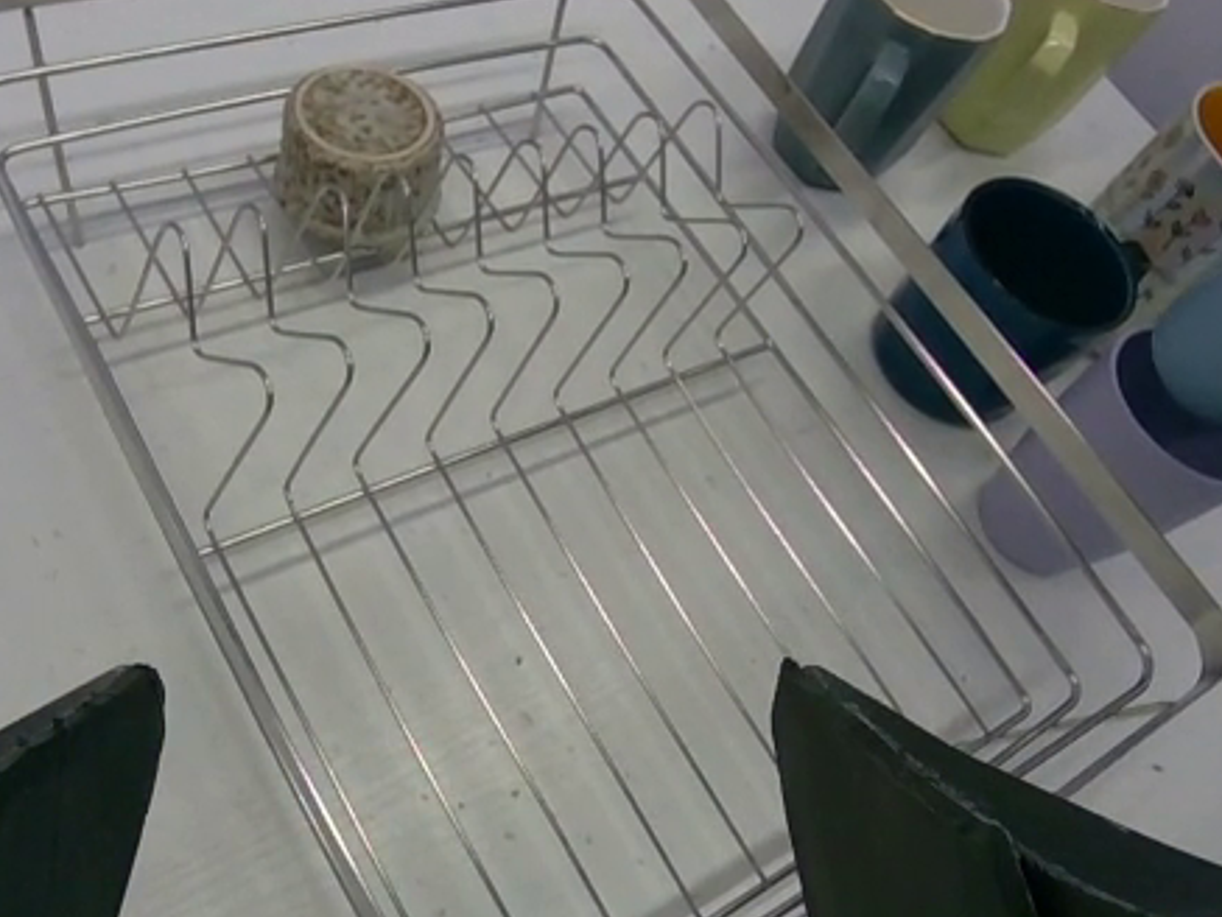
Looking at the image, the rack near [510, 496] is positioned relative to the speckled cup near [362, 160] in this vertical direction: down.
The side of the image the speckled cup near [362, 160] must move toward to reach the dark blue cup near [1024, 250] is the right.
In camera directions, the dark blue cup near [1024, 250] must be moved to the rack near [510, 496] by 253 mm to the left, 126 mm down and 76 mm back.
